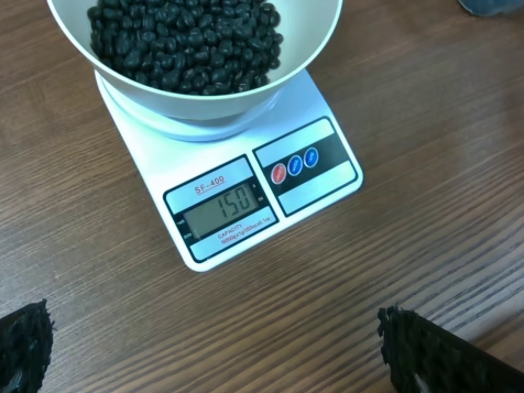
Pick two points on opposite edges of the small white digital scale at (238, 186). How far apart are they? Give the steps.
Actual size ≈ 14.9 cm
Edges: (142, 176), (316, 89)
Size in pixels = √((316 - 142)² + (176 - 89)²) = 195 px
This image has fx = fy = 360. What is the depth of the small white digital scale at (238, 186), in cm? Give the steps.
Depth = focal length × actual size / size in pixels = 360 × 14.9 / 195 = 27.5 cm
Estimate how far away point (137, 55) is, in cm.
22.0
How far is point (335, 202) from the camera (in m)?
0.285
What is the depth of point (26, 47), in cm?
28.4
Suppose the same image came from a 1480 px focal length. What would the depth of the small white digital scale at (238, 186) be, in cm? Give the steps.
Depth = focal length × actual size / size in pixels = 1480 × 14.9 / 195 = 113.1 cm
